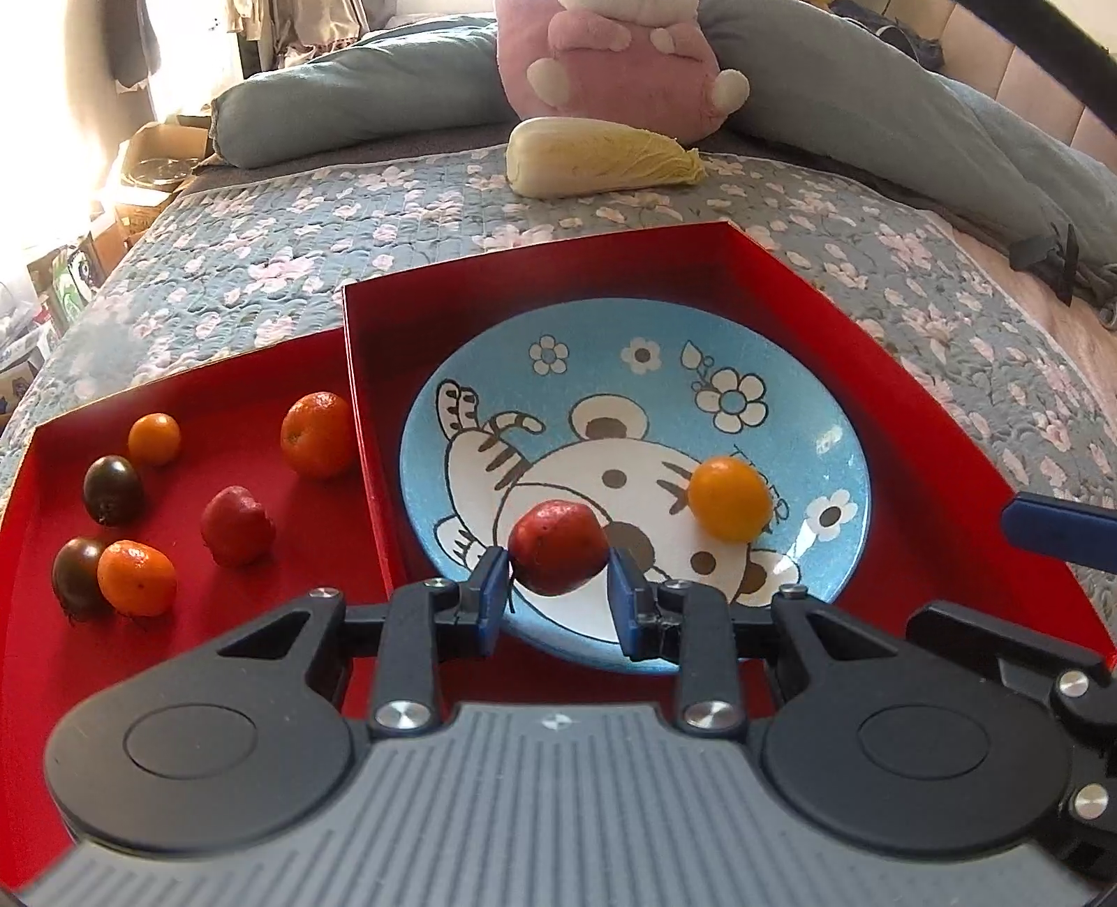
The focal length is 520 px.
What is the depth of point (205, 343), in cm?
30.9
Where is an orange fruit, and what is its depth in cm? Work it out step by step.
Location: (729, 498)
Edge pixels: (698, 525), (760, 475)
Size in pixels = √((760 - 698)² + (525 - 475)²) = 80 px
Physical size ≈ 3.2 cm
Depth = focal length · physical size / size in pixels = 520 · 3.2 / 80 = 20.8 cm
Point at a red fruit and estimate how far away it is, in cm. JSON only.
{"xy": [558, 547], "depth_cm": 14.1}
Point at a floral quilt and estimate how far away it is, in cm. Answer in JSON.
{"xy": [279, 230], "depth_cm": 42.8}
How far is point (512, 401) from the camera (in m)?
0.26
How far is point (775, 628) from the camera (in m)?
0.09
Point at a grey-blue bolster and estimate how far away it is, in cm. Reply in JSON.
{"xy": [349, 98], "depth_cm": 55.4}
